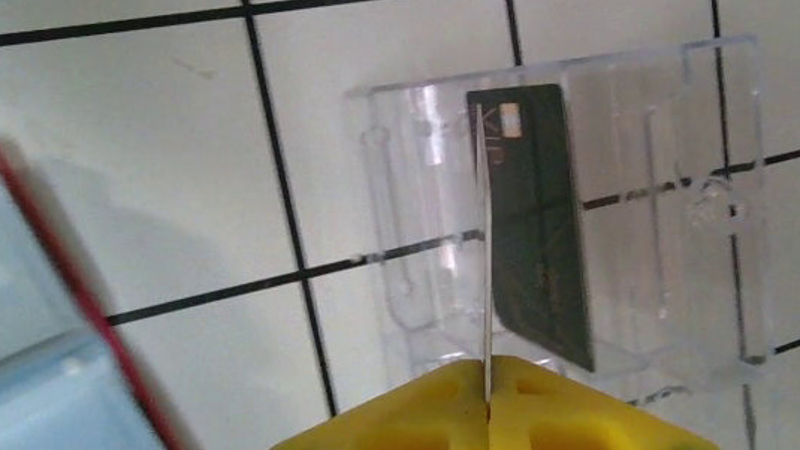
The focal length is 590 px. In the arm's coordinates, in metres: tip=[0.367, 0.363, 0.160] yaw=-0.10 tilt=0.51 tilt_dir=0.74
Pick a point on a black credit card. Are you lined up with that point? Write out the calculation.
Black credit card: at (540, 304)
Spot straight below the gripper: (346, 230)
Error right in the picture ≈ 0.053 m
Error up in the picture ≈ -0.019 m
Picture right, in the arm's axes = (cos(yaw), sin(yaw)) = (cos(-0.10), sin(-0.10)) = (0.995, -0.100)
Picture up, in the arm's axes = (-sin(yaw), cos(yaw)) = (0.100, 0.995)
Move = error right · picture right + error up · picture up = 0.053 · (0.995, -0.100) + (-0.019) · (0.100, 0.995) = (0.051, -0.024) m
New position = tip + move = (0.367, 0.363) + (0.051, -0.024) = (0.418, 0.339) m
Distance to move = √(0.051² + (-0.024)²) = 0.056 m
Lined up (within 0.02 m)? 0.056 ≥ 0.02, so no
